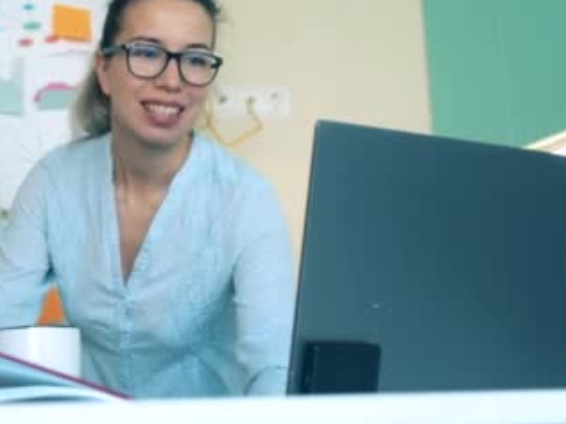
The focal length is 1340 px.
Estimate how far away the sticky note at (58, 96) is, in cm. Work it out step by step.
Edge pixels: (34, 96), (77, 96)
Actual size ≈ 10.0 cm
Size in pixels = 77 - 34 = 43 px
Depth = focal length * actual size / size in pixels = 1340 * 10.0 / 43 = 311.6 cm
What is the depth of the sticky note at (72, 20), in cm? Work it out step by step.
Edge pixels: (51, 23), (92, 23)
Actual size ≈ 9.6 cm
Size in pixels = 92 - 51 = 41 px
Depth = focal length * actual size / size in pixels = 1340 * 9.6 / 41 = 313.8 cm
